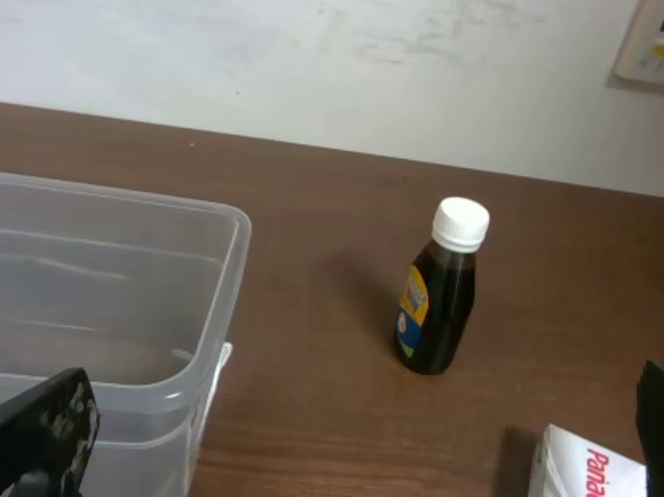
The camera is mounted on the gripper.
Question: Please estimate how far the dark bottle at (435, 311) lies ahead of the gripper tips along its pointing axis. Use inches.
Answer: The dark bottle at (435, 311): 7.4 inches.

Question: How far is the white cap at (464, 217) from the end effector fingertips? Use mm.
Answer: About 212 millimeters.

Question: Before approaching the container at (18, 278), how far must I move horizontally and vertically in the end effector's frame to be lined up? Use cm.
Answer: It's 18.9 centimeters left and 8.9 centimeters down in the gripper's frame.

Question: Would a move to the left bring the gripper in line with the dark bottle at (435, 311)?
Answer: no

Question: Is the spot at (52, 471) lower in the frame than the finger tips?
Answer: Yes.

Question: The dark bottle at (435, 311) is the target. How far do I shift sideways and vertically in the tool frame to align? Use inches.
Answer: Shift 2.1 inches right and 4.6 inches down.

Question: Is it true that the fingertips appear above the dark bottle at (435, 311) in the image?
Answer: No.

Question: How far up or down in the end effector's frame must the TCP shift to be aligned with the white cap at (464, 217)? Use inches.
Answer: You'd move 2.2 inches down.

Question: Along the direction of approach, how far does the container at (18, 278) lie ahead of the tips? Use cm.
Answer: About 17.9 centimeters, forward only.

